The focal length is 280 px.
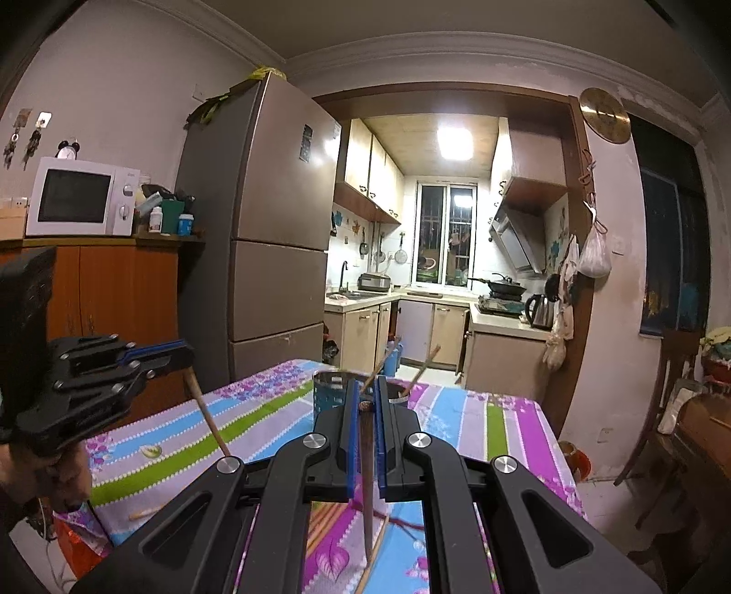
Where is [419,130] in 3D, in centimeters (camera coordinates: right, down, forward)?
(49.5, -162.2, 211.4)

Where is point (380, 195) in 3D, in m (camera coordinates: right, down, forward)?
(0.160, -1.126, 2.579)

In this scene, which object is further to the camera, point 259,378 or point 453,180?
point 453,180

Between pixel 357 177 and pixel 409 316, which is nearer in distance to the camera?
pixel 357 177

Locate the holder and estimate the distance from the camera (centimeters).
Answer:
(329,389), 38.9 centimeters

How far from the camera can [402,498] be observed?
6.7 cm

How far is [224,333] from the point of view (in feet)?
3.007

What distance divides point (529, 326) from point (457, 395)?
1.101 m

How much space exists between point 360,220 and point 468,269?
4.838ft

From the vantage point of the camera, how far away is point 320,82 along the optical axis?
1373 mm

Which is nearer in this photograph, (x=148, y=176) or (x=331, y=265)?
(x=148, y=176)

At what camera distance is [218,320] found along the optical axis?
928mm

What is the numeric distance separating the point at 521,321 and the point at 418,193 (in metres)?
2.398

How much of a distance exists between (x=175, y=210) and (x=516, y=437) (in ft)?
4.023

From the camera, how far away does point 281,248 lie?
3.426 feet

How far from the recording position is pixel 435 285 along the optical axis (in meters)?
3.526

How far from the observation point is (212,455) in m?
0.369

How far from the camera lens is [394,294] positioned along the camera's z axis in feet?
10.094
